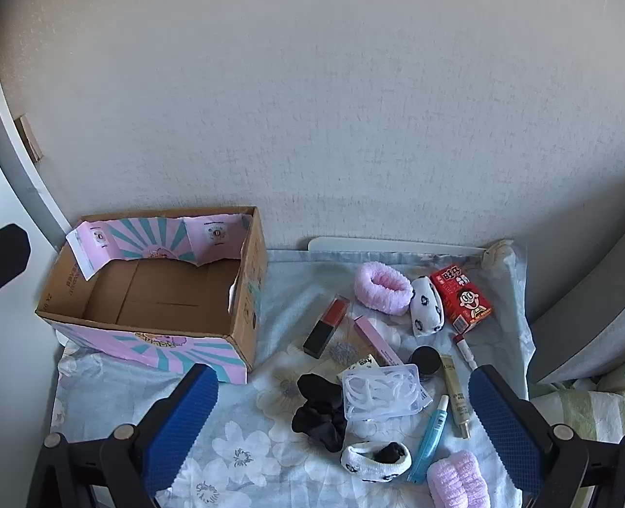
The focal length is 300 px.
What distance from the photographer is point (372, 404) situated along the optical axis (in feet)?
0.888

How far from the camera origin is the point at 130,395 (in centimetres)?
29.1

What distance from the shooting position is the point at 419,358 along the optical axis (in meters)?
0.306

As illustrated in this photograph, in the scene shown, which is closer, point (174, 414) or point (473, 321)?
point (174, 414)

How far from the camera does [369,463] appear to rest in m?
0.225

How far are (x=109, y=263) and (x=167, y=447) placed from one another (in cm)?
46.4

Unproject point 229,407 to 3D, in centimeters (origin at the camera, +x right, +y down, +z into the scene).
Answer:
(-9.5, 16.6, 29.0)

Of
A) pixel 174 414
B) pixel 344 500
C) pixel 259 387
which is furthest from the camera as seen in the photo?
pixel 259 387

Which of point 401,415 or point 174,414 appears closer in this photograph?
point 174,414

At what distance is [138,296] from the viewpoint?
0.377m

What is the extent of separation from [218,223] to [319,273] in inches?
5.85

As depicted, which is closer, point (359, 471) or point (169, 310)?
point (359, 471)

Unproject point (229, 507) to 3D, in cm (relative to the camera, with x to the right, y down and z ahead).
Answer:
(-9.6, 26.0, 22.1)

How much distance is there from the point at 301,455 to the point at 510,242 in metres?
0.392

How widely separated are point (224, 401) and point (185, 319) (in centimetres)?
12.0

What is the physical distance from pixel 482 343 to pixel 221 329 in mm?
326

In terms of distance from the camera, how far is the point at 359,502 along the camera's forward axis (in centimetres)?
21.9

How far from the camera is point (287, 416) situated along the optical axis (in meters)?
0.287

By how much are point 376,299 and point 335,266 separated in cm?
8.4

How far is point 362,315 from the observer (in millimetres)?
344

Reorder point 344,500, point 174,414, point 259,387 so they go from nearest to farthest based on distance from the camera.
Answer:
point 174,414
point 344,500
point 259,387

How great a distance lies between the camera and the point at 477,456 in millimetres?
238

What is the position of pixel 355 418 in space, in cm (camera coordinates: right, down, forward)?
(4.1, 16.7, 27.1)
